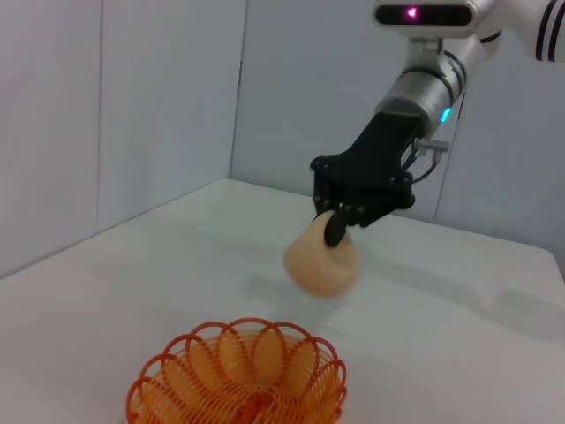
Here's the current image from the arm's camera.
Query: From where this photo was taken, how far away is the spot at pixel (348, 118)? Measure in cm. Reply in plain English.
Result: The camera is 92.1 centimeters from the spot at pixel (348, 118).
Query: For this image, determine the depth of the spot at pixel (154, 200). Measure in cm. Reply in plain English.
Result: Approximately 78.7 centimeters.
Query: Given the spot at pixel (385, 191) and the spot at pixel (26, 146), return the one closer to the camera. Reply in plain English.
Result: Going with the spot at pixel (385, 191).
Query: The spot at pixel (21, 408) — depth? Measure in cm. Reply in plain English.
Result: That's 39.4 centimeters.
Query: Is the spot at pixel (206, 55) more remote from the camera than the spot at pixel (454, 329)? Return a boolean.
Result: True
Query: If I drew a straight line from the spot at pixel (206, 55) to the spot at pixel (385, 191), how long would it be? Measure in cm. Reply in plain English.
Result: roughly 49.1 centimeters
